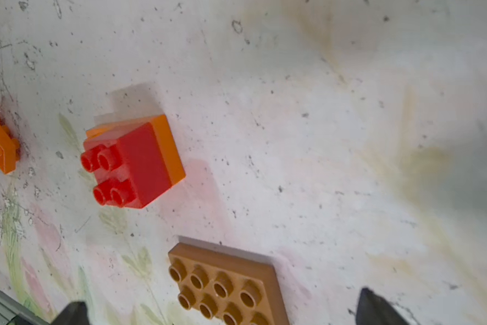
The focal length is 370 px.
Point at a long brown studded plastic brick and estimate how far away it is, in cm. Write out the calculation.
Position in the image: (228, 286)
Opposite edges: (221, 320), (237, 257)
Size in pixels = sqrt((237 - 221)^2 + (320 - 257)^2) = 65 px
Real size ≈ 3.0 cm
Distance from the camera = focal length * real size / size in pixels = 370 * 3.0 / 65 = 17.1 cm
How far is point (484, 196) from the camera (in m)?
0.102
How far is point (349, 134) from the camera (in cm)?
12.2
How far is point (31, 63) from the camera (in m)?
0.251
